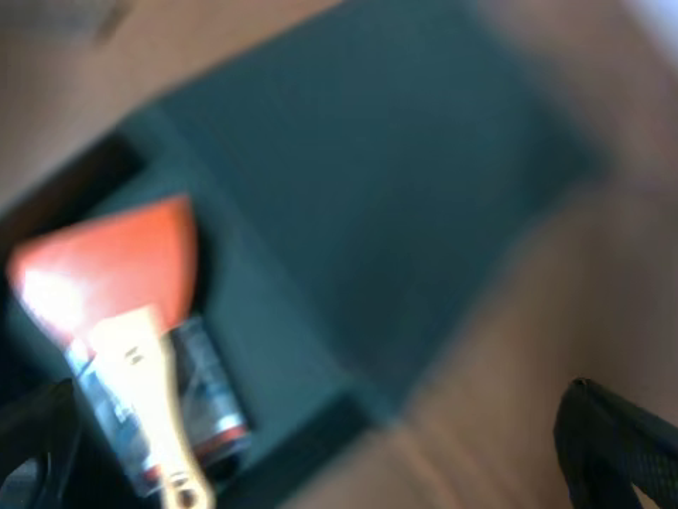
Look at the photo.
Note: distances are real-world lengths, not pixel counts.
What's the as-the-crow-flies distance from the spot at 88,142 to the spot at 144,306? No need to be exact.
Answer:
Estimated: 12 cm.
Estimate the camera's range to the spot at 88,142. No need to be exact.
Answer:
Around 28 cm.
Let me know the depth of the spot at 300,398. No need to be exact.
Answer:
Around 31 cm.
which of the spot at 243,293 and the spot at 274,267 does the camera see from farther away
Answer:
It would be the spot at 243,293.
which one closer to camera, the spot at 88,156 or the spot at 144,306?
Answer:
The spot at 88,156, it seems.
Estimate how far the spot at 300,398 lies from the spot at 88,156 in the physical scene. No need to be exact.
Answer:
Approximately 20 cm.
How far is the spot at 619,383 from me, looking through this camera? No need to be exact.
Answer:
Maybe 36 cm.
